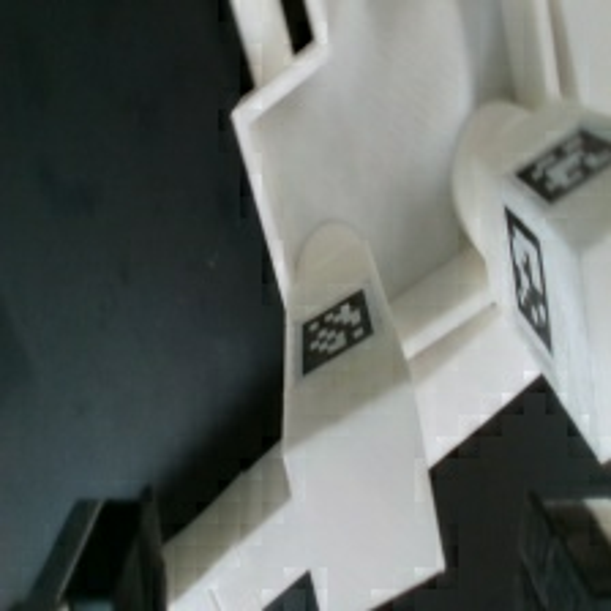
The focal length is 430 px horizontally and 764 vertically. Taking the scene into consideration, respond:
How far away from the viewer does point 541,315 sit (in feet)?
0.40

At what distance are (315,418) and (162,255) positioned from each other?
0.339 ft

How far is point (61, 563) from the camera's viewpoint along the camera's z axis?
0.07 meters

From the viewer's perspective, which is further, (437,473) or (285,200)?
(437,473)

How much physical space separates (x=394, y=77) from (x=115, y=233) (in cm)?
11.8

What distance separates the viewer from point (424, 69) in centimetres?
16.8

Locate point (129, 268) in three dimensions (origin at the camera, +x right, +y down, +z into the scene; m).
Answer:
(-0.076, -0.008, 0.182)

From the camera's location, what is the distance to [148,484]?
0.661 feet

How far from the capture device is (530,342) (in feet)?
0.44

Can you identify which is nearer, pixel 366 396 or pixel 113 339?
pixel 366 396

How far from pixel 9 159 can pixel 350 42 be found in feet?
0.45

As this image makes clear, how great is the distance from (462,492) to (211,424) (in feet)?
0.40

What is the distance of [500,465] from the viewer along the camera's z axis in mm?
207

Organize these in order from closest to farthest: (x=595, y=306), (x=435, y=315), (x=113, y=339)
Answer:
(x=595, y=306), (x=435, y=315), (x=113, y=339)

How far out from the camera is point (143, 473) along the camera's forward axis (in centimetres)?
20.0

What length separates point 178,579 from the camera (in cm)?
18.5

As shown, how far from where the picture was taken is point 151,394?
193 mm

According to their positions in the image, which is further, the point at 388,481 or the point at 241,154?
the point at 241,154

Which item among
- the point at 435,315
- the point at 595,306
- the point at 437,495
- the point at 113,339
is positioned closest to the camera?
the point at 595,306

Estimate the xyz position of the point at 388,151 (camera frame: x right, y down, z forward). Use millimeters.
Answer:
(32, -34, 174)

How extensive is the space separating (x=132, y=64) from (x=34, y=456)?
11.2 cm

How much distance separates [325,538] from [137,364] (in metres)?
0.12

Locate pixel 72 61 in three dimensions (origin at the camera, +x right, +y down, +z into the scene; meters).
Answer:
(-0.091, -0.051, 0.165)
